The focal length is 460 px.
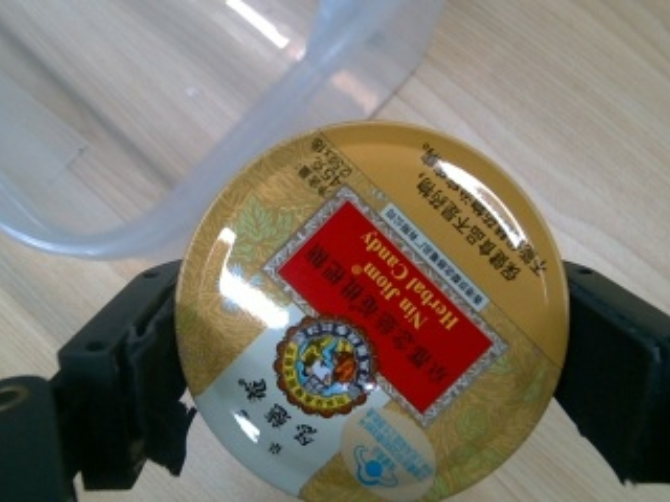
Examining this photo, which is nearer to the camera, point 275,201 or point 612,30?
point 275,201

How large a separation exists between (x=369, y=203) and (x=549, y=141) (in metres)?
0.19

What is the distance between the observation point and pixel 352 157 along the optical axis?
0.07 meters

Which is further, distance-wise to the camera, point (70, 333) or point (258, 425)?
point (70, 333)

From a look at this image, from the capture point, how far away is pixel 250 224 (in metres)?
0.07

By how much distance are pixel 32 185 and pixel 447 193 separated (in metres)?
0.22

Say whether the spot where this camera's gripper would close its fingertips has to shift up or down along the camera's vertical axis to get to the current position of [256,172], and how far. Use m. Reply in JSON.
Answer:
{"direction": "up", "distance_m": 0.018}

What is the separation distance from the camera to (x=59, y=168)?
0.700 feet

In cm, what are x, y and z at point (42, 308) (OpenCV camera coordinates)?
(-13.3, 2.6, 20.2)

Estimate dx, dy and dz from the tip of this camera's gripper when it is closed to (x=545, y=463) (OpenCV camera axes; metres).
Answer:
(0.083, 0.084, 0.082)

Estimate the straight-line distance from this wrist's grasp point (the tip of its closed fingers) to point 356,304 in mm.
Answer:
44

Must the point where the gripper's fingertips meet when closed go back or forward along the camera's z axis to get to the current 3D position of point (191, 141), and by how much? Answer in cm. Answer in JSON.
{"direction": "forward", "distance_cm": 10.3}

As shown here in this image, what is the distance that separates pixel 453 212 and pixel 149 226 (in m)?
0.17

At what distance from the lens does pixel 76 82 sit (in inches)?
8.69

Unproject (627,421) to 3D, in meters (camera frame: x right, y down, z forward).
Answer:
(0.043, 0.025, 0.067)

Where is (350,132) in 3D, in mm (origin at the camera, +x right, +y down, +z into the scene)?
(2, -18, 68)

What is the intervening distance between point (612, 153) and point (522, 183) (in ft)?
0.15

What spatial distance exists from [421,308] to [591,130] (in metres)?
0.20

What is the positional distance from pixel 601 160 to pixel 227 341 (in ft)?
0.71

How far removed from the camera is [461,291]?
68mm

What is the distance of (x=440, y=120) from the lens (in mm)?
221

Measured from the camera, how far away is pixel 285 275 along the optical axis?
0.07m

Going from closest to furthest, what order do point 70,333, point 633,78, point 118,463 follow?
point 118,463, point 70,333, point 633,78

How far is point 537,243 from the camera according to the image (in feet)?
0.23

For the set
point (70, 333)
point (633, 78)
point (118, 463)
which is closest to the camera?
point (118, 463)

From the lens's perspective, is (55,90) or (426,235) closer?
(426,235)

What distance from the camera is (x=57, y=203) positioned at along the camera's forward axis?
0.690 feet
